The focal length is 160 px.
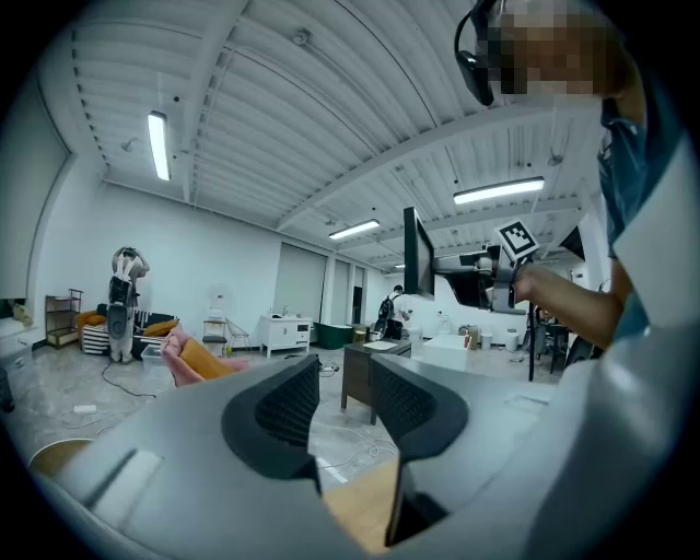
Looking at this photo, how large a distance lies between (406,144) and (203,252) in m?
4.063

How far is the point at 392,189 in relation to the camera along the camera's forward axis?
254.0 centimetres

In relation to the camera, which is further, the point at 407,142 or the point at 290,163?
the point at 290,163

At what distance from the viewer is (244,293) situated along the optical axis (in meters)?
3.414

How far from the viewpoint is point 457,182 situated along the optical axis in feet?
6.832

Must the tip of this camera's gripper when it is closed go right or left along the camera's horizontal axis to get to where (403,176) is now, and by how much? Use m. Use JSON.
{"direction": "right", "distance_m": 0.771}

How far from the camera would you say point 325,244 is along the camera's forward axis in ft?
16.474

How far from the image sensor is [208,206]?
267.4 centimetres

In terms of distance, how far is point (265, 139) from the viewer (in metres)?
1.557

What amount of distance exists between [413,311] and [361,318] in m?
2.317

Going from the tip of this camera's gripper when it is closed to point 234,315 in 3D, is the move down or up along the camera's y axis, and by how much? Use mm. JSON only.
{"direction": "down", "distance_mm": 751}

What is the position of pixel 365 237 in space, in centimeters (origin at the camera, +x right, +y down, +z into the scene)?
(42.5, -120.3, 462.5)

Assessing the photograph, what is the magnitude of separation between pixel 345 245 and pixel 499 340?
6.466m

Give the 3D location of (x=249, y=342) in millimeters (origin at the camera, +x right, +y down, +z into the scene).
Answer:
(-2377, 1490, 3391)

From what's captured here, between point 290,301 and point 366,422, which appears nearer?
point 366,422

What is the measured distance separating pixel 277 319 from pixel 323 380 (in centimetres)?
166.5

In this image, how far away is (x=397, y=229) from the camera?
13.005 ft

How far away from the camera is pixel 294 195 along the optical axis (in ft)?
9.169

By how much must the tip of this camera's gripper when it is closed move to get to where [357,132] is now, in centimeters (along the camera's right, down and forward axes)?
(6.1, -171.9, 139.1)

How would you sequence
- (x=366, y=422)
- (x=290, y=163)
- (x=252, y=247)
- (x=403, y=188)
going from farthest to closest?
(x=252, y=247) → (x=403, y=188) → (x=290, y=163) → (x=366, y=422)

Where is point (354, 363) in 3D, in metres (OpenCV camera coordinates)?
(0.043, 0.925, 1.698)

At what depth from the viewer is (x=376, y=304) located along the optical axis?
5.942 m

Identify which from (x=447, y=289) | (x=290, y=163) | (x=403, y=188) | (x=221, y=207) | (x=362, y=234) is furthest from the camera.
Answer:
(x=447, y=289)

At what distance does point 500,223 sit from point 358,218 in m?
3.396

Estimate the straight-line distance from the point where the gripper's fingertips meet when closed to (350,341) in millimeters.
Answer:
5051

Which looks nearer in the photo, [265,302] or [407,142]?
[407,142]

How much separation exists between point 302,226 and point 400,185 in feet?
8.943
